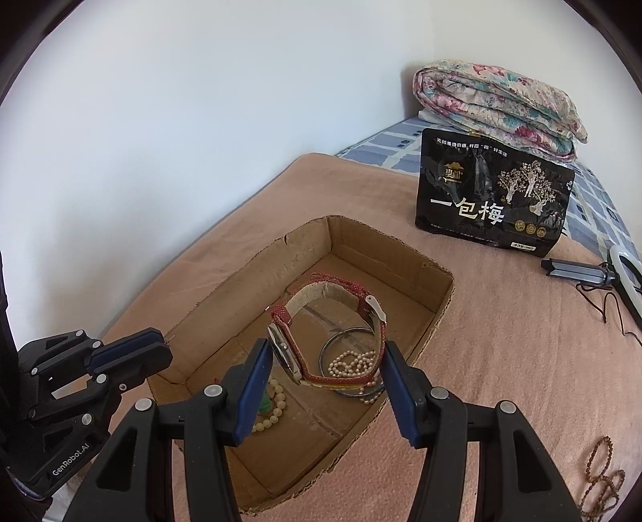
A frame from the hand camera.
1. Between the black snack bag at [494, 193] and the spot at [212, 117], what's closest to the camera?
the black snack bag at [494, 193]
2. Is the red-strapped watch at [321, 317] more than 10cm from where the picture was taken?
yep
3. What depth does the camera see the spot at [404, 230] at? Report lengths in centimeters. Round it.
35cm
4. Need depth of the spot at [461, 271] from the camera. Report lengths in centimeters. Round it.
28cm
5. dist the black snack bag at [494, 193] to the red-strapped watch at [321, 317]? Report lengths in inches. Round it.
11in
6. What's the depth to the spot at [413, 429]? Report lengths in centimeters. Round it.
7cm
